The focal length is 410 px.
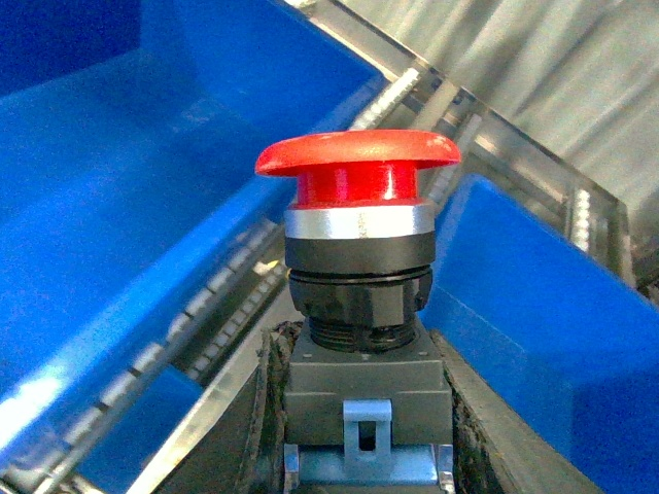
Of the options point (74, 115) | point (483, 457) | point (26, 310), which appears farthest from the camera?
point (74, 115)

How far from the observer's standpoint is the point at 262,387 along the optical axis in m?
0.080

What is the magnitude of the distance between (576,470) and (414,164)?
58 mm

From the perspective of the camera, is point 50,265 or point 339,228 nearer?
point 339,228

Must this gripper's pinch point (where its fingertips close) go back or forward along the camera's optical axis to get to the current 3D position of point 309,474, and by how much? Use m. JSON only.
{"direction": "back", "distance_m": 0.023}

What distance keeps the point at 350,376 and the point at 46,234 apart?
1.440ft

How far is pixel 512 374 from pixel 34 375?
1.782ft

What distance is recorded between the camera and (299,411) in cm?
7.7

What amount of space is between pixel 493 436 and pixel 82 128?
56.6cm

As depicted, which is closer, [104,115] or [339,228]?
[339,228]

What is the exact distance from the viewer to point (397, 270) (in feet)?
0.257

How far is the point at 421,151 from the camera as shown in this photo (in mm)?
75

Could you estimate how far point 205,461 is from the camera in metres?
0.065

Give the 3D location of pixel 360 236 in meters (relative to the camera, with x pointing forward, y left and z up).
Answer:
(0.075, -0.006, 0.003)

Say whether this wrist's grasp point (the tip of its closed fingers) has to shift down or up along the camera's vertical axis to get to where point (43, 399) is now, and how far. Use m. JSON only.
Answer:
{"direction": "down", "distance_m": 0.041}

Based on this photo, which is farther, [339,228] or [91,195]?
[91,195]

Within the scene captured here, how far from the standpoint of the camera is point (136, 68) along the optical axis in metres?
0.579

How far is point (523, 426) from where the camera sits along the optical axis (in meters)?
0.070

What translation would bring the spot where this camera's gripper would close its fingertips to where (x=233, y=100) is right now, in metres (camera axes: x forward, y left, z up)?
(0.500, 0.150, 0.246)

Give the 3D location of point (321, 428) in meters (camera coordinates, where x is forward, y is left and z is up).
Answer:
(0.077, 0.002, -0.033)

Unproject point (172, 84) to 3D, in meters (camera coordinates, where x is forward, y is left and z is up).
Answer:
(0.593, 0.229, 0.244)

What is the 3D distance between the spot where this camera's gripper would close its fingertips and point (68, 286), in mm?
387

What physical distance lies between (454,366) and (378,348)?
0.018 metres

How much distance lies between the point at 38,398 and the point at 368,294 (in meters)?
0.172

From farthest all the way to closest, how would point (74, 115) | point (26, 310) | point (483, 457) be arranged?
point (74, 115)
point (26, 310)
point (483, 457)

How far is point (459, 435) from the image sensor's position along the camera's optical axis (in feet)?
0.271

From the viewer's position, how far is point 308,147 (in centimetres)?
7.4
